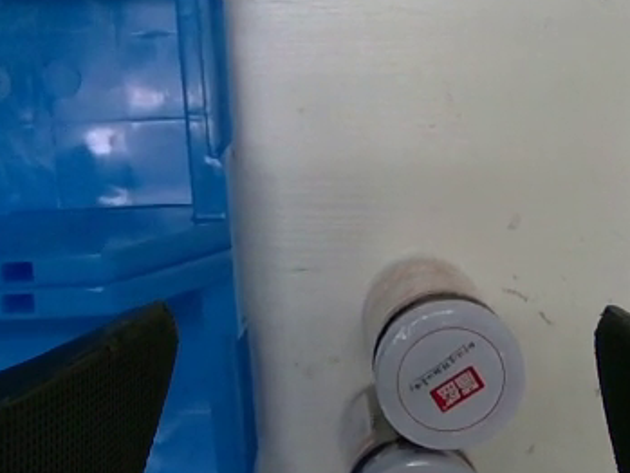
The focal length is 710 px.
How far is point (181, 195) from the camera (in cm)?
35.0
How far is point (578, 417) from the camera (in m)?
0.399
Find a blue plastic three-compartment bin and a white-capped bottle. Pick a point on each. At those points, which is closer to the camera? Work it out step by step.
Blue plastic three-compartment bin: pixel (35, 132), depth: about 33.7 cm
White-capped bottle: pixel (446, 358), depth: about 28.3 cm
Comparison: 28.3 < 33.7
Closer to the camera: white-capped bottle
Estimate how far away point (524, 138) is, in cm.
36.8
